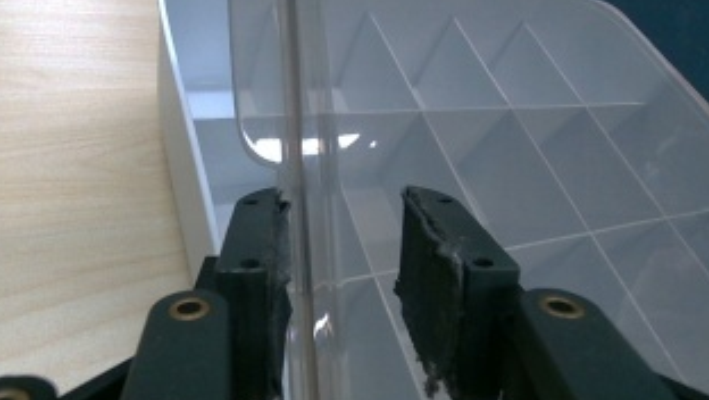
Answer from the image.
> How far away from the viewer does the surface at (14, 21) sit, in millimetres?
I'd estimate 252 mm.
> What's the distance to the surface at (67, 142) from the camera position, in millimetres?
I'd say 228 mm.
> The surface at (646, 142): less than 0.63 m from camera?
Yes.
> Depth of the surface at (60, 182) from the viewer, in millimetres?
Roughly 216 mm.
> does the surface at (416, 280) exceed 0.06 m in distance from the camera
Yes.
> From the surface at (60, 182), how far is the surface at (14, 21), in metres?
Around 0.110 m, point to point.
